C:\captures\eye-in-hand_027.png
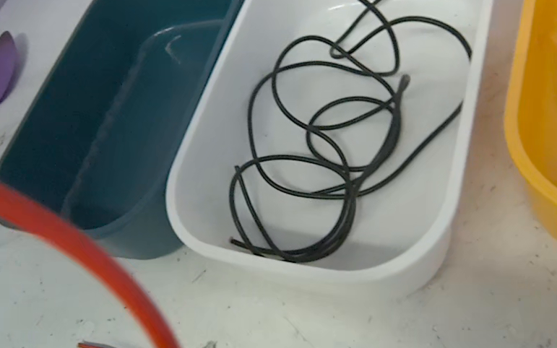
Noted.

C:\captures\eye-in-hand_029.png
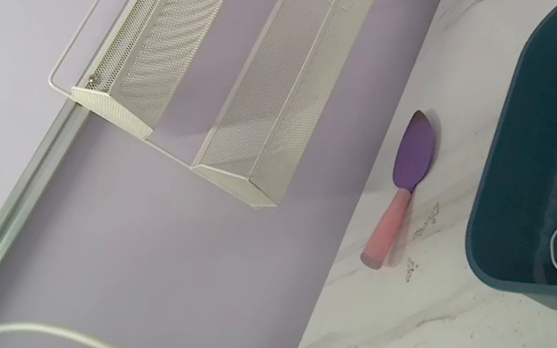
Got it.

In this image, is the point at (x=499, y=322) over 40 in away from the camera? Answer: no
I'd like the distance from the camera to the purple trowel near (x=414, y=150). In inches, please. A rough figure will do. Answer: 24 in
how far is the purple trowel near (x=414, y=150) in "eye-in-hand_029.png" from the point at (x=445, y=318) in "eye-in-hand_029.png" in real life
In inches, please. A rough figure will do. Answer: 9 in
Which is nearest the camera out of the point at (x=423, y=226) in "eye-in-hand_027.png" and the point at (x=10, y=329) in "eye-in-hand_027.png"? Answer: the point at (x=423, y=226) in "eye-in-hand_027.png"
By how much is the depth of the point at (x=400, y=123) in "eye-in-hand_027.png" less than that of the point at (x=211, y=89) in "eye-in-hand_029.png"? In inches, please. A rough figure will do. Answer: 15 in
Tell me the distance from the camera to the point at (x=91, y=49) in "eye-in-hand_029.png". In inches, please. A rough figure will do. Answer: 25 in
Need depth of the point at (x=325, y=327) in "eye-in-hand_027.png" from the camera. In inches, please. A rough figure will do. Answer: 11 in
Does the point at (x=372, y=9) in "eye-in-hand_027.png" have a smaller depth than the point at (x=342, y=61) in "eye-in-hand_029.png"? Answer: yes
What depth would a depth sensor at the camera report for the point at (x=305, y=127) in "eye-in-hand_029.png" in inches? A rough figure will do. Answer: 23 in
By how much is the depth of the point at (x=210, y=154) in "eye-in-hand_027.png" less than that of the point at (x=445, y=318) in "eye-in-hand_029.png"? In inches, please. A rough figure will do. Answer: 5 in
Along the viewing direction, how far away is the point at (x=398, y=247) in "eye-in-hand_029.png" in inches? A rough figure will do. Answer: 22 in
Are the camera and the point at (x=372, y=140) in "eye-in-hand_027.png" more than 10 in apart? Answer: yes
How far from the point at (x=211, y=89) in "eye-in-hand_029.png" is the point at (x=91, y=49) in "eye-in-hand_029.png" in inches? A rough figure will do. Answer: 6 in
